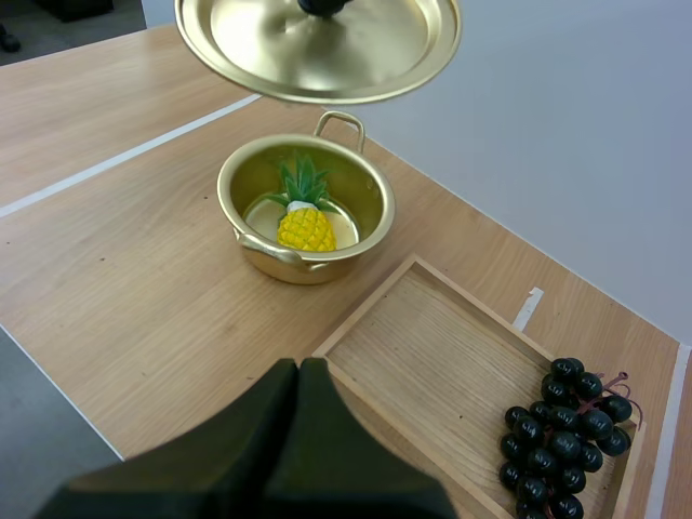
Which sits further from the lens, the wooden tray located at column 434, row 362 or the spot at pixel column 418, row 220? spot at pixel column 418, row 220
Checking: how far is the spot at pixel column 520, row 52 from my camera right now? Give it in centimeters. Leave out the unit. 39.8
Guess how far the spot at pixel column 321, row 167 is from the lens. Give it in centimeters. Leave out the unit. 45.1
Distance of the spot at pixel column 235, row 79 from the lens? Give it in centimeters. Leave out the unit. 22.0
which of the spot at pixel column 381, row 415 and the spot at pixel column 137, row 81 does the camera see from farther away spot at pixel column 137, row 81
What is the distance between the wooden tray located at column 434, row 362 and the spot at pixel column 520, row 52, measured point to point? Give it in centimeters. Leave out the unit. 30.6
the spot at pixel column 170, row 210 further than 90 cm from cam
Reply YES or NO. NO
